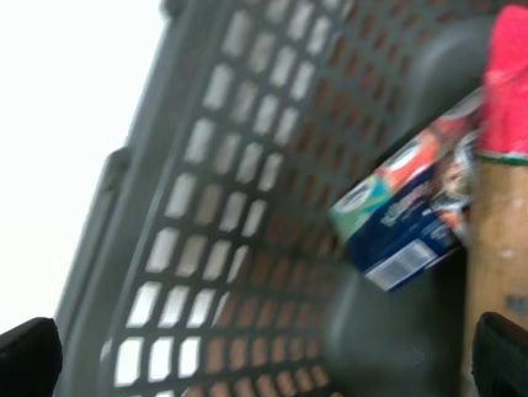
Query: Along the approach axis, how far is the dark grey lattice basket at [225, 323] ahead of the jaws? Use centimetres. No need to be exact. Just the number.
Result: 15
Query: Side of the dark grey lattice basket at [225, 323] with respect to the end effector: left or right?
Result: left
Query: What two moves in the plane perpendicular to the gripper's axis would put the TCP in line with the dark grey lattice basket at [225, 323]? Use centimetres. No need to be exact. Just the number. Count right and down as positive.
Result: [-2, 14]
